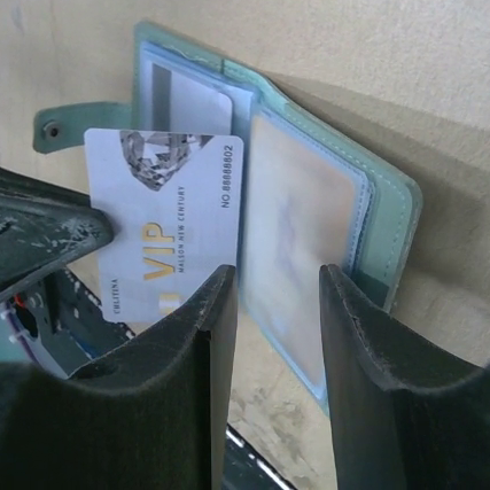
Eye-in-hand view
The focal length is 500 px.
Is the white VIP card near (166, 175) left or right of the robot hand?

left

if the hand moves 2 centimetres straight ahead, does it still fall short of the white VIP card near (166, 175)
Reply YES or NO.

YES

